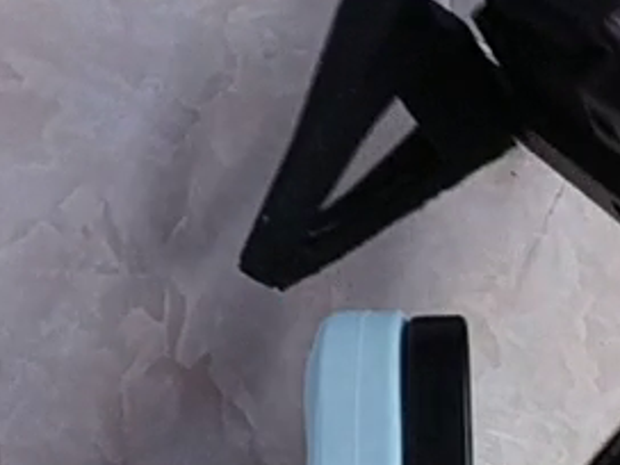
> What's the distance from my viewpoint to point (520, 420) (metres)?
0.252 metres, roughly.
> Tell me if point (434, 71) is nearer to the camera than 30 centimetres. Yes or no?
Yes.
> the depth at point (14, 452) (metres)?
It's about 0.203 metres away.
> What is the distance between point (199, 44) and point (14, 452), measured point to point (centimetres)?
16.9 centimetres
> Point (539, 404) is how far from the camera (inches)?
I'd say 10.1 inches.
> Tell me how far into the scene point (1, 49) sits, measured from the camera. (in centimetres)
It's about 27.5 centimetres away.
